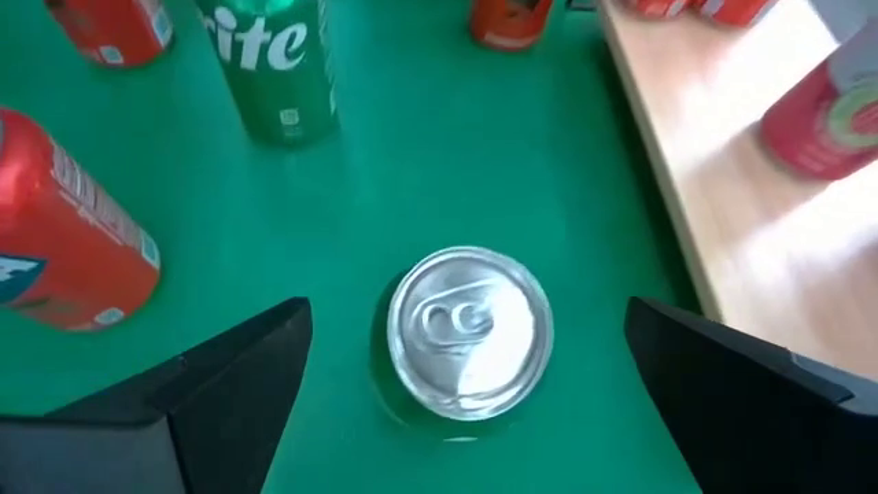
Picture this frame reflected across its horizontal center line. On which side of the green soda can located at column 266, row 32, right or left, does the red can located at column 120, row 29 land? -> Left
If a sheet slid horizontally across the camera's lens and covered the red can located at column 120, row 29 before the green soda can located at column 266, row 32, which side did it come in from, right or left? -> Left
